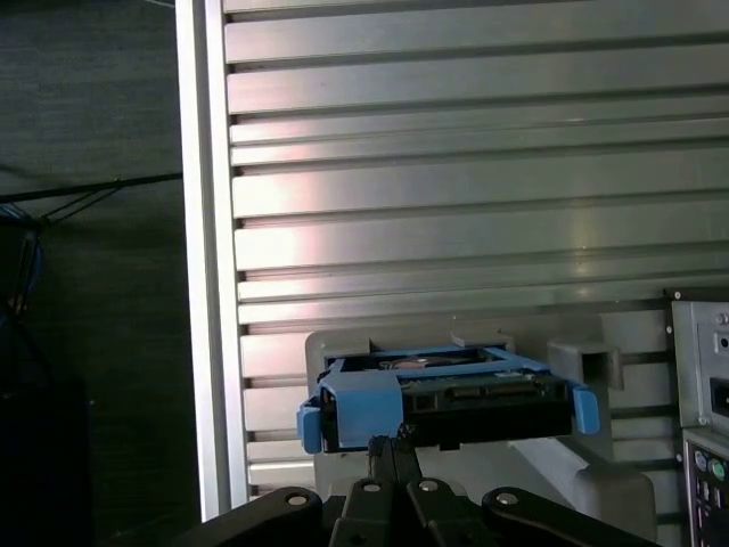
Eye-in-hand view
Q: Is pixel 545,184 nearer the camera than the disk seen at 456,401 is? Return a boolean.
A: False
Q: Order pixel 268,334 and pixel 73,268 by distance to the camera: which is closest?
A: Pixel 268,334
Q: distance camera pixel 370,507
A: Around 10.0cm
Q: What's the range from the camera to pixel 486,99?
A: Around 33.8cm
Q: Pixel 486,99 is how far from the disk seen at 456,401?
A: Around 24.8cm
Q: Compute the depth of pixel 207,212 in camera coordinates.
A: Around 34.1cm
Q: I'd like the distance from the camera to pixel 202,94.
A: Around 34.2cm
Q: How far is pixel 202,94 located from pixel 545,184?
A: Around 26.9cm
